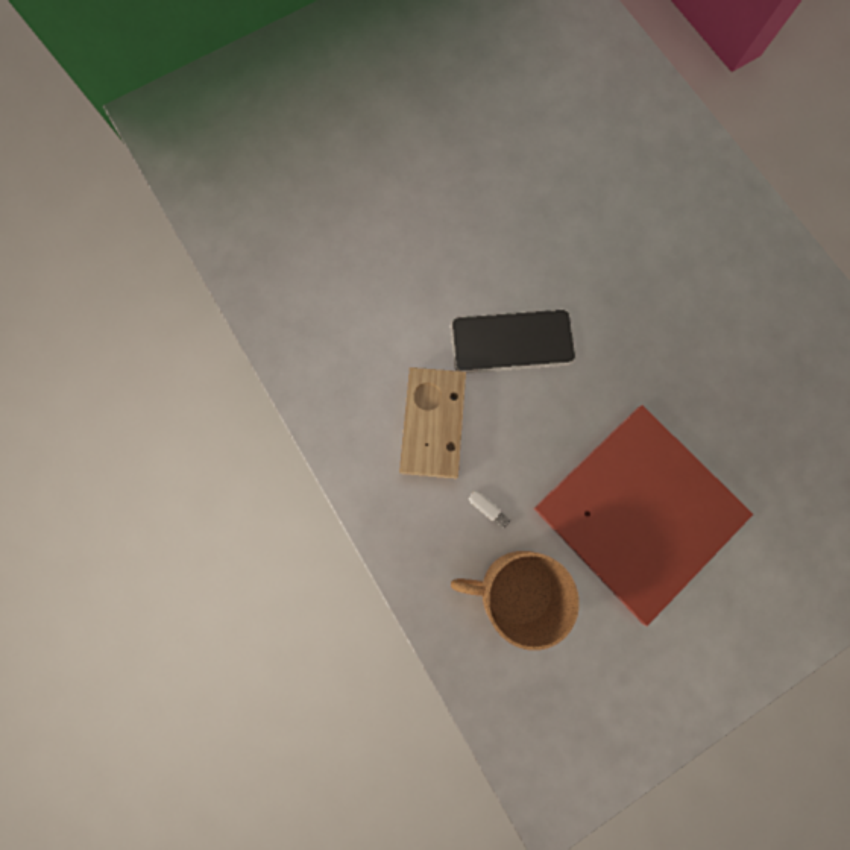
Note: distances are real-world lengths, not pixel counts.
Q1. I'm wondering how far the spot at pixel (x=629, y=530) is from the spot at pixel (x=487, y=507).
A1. 16.4 centimetres

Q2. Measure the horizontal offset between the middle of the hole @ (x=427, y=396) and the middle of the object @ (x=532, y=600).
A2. 24.4 centimetres

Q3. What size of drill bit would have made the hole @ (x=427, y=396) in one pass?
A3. 3.4 centimetres

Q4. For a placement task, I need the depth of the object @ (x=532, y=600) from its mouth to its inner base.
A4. 7.2 centimetres

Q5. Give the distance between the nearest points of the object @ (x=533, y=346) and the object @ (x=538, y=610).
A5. 21.6 centimetres

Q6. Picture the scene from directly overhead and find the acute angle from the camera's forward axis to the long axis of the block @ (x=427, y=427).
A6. 4°

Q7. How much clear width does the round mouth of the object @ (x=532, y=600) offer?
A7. 8.6 centimetres

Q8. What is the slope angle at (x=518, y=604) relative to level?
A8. 0°

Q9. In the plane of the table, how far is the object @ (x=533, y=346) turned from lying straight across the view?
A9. 5°

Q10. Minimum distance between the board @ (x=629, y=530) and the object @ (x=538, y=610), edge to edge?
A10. 3.4 centimetres

